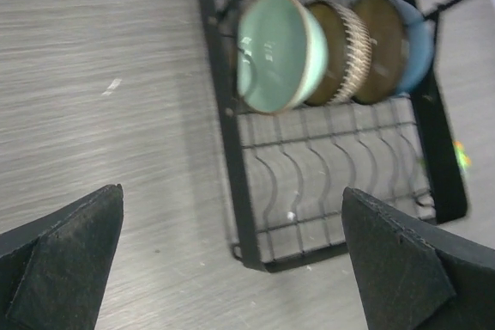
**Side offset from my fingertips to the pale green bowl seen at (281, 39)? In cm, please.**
right 4.8

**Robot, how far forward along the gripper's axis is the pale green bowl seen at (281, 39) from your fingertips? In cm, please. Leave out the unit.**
24.6

